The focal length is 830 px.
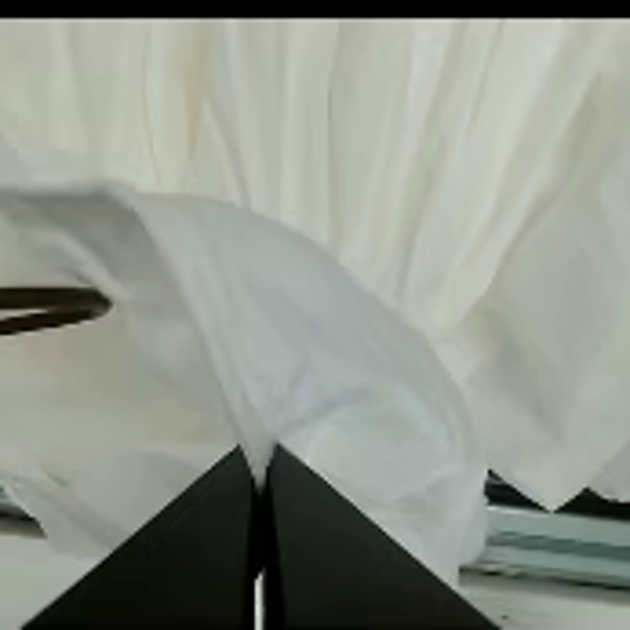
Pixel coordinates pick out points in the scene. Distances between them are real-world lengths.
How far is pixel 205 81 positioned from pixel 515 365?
171 mm

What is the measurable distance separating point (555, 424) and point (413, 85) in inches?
5.72

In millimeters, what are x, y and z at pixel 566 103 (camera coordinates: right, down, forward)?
(95, -80, 332)

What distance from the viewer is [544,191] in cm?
34.1

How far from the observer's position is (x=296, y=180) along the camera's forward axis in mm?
333

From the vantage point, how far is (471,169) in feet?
1.11

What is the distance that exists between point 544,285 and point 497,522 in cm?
16.8

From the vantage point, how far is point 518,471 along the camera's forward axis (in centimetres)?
34.7

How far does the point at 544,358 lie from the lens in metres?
0.35

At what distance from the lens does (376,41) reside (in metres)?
0.32

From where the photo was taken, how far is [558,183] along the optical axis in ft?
1.11

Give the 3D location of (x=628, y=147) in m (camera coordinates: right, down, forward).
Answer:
(0.118, -0.063, 0.330)

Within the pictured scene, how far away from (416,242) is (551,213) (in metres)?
0.05

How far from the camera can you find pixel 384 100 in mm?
326

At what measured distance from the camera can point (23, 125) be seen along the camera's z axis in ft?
1.10

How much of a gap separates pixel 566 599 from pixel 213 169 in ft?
1.02

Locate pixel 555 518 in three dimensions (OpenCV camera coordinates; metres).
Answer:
(0.131, 0.112, 0.460)

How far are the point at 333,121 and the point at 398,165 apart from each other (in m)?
0.03
